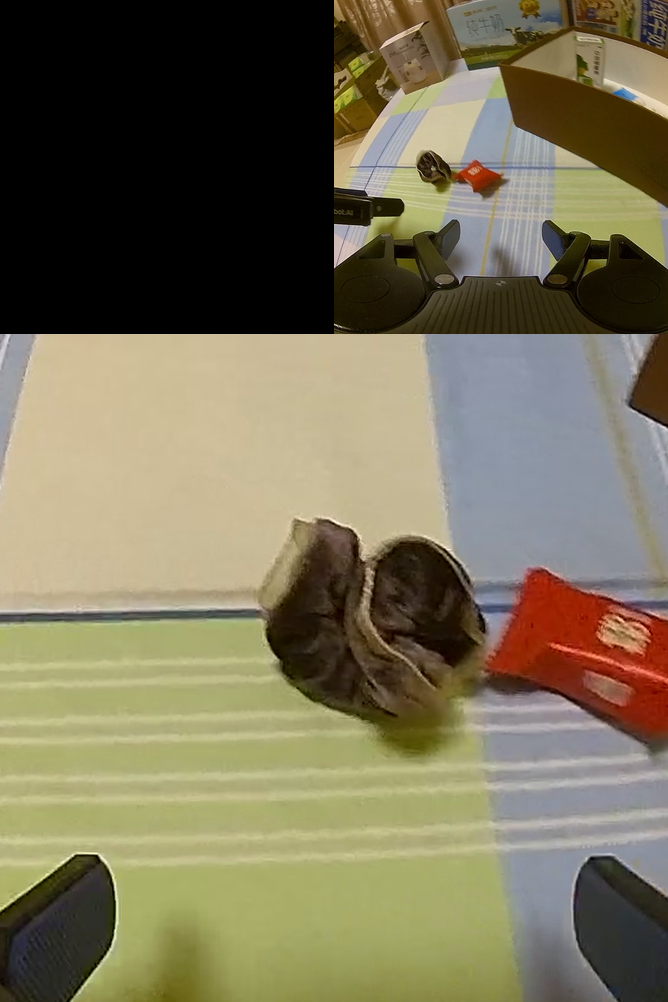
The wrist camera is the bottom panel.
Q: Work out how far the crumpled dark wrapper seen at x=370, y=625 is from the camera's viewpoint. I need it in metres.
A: 0.209
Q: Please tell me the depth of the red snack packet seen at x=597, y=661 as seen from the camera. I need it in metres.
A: 0.242
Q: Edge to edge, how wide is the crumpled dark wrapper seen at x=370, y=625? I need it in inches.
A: 2.5
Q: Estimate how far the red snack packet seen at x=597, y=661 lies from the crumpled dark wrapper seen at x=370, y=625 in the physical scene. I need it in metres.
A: 0.072
